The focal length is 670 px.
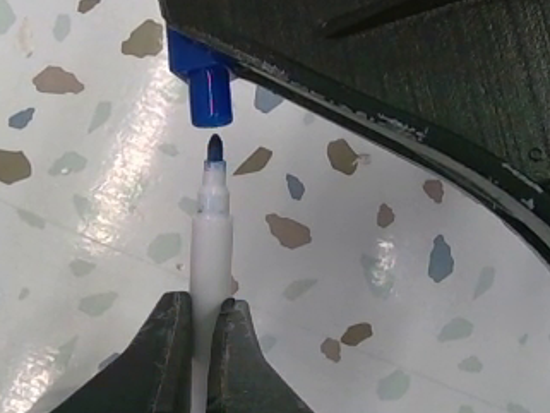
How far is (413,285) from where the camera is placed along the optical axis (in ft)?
0.945

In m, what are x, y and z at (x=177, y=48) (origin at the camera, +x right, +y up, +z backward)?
(-0.020, 0.033, -0.138)

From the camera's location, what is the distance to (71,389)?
270 millimetres

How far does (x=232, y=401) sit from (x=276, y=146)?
0.669 ft

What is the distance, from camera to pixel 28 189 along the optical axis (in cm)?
27.2

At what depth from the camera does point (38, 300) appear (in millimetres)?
270

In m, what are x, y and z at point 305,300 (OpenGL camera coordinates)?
(0.013, -0.040, -0.283)

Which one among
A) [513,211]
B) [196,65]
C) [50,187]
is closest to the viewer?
[513,211]

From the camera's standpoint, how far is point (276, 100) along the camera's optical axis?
0.286 metres

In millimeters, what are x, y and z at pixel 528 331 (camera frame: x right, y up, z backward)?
(109, -54, -293)

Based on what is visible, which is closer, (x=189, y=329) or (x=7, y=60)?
(x=189, y=329)

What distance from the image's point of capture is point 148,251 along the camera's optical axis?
27.6 cm

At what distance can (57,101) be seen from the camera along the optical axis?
0.275 metres

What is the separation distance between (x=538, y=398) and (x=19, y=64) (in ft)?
0.861

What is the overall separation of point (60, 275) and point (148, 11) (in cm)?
11.7

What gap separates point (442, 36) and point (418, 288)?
0.607 ft

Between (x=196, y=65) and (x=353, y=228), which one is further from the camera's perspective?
(x=353, y=228)

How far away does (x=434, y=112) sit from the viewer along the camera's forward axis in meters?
0.118

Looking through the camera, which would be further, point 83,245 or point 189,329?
point 83,245

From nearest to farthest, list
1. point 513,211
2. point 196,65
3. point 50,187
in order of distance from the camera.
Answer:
point 513,211, point 196,65, point 50,187

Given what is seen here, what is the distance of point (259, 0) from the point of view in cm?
12.8
